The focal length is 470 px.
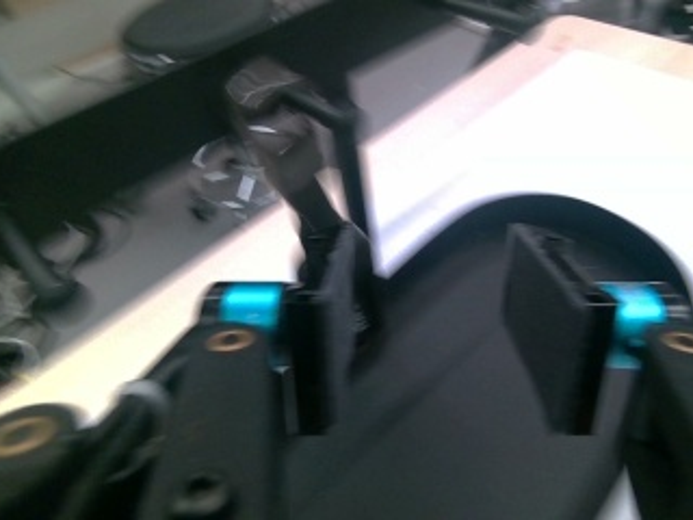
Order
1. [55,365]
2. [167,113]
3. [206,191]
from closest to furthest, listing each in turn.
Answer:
[167,113] < [55,365] < [206,191]

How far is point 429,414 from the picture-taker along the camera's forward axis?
0.804 feet

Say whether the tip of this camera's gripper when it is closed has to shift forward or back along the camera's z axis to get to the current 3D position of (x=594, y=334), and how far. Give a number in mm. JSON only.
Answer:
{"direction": "back", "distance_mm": 36}

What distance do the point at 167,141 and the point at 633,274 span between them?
0.266 metres

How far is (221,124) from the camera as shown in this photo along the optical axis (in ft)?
0.453

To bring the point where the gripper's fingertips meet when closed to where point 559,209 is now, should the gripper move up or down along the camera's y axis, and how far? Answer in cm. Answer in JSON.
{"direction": "up", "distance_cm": 4.0}

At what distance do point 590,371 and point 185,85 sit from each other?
11.8cm

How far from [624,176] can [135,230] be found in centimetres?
151.2

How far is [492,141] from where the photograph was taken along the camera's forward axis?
38.6 centimetres

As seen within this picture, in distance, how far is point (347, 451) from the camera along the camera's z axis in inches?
9.43

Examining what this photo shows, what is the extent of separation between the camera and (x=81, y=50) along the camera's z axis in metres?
1.518

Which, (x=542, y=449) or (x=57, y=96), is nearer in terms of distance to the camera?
(x=542, y=449)

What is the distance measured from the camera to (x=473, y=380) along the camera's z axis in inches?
9.98

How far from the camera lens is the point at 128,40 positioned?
919mm

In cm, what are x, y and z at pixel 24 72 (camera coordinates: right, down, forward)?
(-93.7, -55.0, 146.3)

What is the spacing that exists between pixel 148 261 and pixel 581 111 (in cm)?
133.6

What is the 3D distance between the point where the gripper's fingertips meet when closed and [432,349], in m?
0.165

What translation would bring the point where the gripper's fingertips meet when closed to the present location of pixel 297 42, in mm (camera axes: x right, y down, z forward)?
(-34, -73, 30)

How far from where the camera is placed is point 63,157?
11.6 centimetres

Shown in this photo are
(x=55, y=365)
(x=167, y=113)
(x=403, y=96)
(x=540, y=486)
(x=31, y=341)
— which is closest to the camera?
(x=167, y=113)

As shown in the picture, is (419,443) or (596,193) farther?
(596,193)

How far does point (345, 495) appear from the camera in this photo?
8.91 inches

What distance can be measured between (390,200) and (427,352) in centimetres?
13.4

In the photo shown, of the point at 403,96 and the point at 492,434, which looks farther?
the point at 403,96

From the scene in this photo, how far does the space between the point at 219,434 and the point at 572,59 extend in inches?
20.46

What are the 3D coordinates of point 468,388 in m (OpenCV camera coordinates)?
(0.067, 0.070, 0.250)

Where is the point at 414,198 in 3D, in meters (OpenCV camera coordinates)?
(0.053, -0.047, 0.356)
